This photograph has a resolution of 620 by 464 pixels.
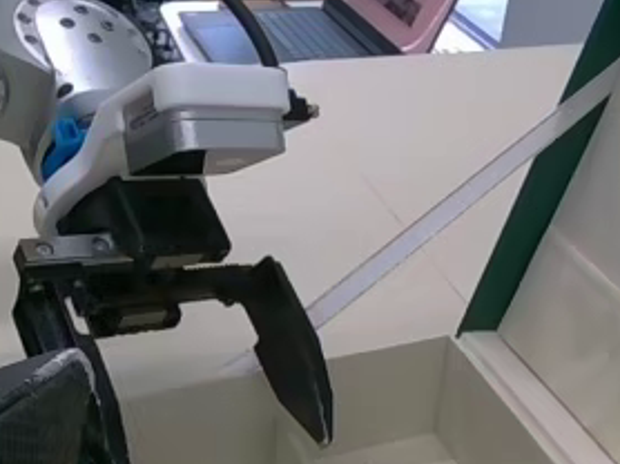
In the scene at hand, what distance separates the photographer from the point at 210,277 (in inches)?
12.68

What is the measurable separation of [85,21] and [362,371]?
175 mm

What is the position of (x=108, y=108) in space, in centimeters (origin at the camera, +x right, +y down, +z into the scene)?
(-6.3, -3.8, 27.7)

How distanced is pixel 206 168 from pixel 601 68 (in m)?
0.159

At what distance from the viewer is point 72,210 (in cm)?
29.8

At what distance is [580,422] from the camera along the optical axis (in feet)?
1.087

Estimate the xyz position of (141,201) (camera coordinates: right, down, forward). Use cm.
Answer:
(-5.5, -0.9, 28.7)

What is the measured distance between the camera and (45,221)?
30.1 centimetres

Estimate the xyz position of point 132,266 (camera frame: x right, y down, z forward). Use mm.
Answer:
(-59, 12, 291)

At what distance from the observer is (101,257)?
11.22 inches

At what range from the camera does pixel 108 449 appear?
276 millimetres

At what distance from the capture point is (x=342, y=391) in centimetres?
36.2

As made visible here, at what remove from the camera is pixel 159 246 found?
286 mm

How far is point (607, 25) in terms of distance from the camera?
326 millimetres

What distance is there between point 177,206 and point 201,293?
0.041 meters
